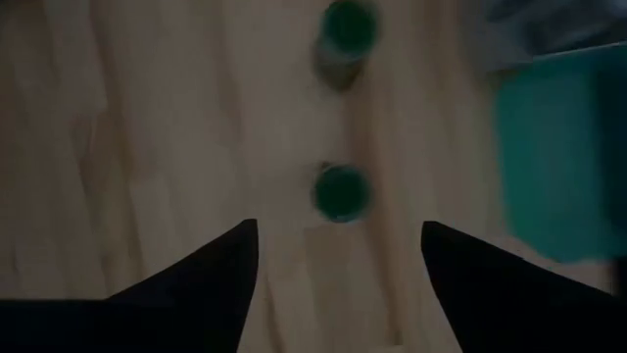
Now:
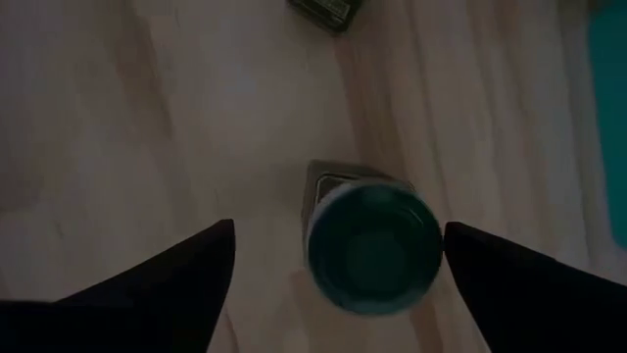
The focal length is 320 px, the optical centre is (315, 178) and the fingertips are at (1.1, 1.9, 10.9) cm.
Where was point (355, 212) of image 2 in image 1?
[335, 174]
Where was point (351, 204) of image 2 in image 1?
[334, 172]
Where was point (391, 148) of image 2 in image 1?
[369, 161]
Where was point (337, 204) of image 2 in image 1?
[328, 171]
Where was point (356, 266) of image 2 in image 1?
[334, 197]
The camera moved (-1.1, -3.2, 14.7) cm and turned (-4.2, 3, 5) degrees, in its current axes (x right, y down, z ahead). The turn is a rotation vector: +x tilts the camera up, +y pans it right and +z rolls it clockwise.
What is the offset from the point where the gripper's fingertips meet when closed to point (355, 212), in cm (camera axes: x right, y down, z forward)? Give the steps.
Match in image 1: (335, 174)
Lens distortion: small
Without the rotation = (335, 174) rotated by (4.2, -3, -5) degrees = (317, 150)
Disparity in y = 150 - 212 = -62 px
Pixels from centre = 150 - 178 = -28 px
Depth = (focal length * move down - pixels from centre * move ahead) / disparity = (320 * (-3.2) - (-28) * 14.7) / (-62) = (-1024 - (-411.6)) / (-62) = -612.4 / (-62) = 9.9 cm
Right of the camera = (x - centre x) * depth / focal length = (355 - 315) * 9.9 / 320 = 1.2 cm
Down from the camera = (y - centre y) * depth / focal length = (212 - 178) * 9.9 / 320 = 1.1 cm
From the fingertips = (right, down, depth) - fingertips = (1.2, 1.1, 9.9) - (1.1, 1.9, 10.9) = (0.1, -0.8, -1.0) cm
Between the fingers? maybe
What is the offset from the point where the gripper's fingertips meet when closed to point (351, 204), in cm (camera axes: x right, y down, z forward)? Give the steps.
Match in image 1: (334, 172)
Lens distortion: small
Without the rotation = (334, 172) rotated by (4.2, -3, -5) degrees = (316, 148)
Disparity in y = 148 - 204 = -56 px
Pixels from centre = 148 - 178 = -30 px
Depth = (focal length * move down - pixels from centre * move ahead) / disparity = (320 * (-3.2) - (-30) * 14.7) / (-56) = (-1024 - (-441)) / (-56) = -583 / (-56) = 10.4 cm
Right of the camera = (x - centre x) * depth / focal length = (351 - 315) * 10.4 / 320 = 1.2 cm
Down from the camera = (y - centre y) * depth / focal length = (204 - 178) * 10.4 / 320 = 0.8 cm
From the fingertips = (right, down, depth) - fingertips = (1.2, 0.8, 10.4) - (1.1, 1.9, 10.9) = (0.1, -1.1, -0.5) cm
Between the fingers? maybe
